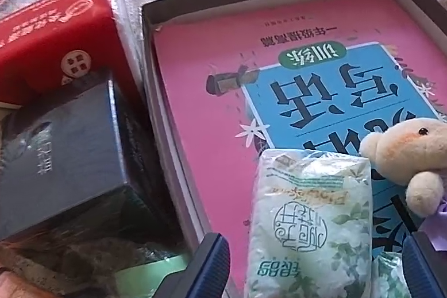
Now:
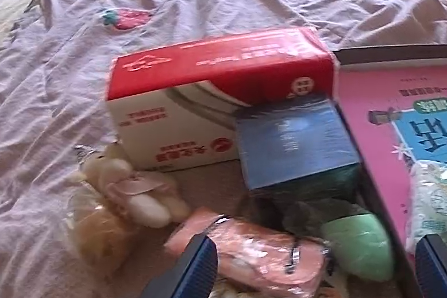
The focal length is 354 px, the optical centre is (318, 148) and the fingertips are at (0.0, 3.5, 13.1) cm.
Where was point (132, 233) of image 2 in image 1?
out of view
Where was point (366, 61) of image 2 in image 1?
[210, 6]
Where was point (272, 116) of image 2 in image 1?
[37, 118]
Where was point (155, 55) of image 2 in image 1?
out of view
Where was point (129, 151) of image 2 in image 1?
out of view
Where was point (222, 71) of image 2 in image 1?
out of view
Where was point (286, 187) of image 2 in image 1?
[45, 229]
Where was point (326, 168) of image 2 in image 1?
[86, 198]
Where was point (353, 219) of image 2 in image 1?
[141, 271]
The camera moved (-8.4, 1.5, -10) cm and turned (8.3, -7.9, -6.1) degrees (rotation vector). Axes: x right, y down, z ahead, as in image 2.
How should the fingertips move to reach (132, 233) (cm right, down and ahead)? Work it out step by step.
Same point in image 1: out of view, so can't triangulate
Depth: about 21.1 cm
Right of the camera: about -12.6 cm
Down from the camera: about 5.8 cm
Offset = (right, down, depth) - fingertips = (-12.6, 5.8, 21.1) - (0.0, 3.5, 13.1) = (-12.6, 2.3, 8.0) cm
Is that point where the fingertips would close? no
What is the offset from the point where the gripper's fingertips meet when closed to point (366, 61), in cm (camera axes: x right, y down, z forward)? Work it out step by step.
Same point in image 1: (210, 6)
Lens distortion: too large to triangulate
Depth: about 35.9 cm
Right of the camera: about 5.0 cm
Down from the camera: about -9.1 cm
Offset = (right, down, depth) - fingertips = (5.0, -9.1, 35.9) - (0.0, 3.5, 13.1) = (5.0, -12.6, 22.8) cm
Is that point where the fingertips would close? no
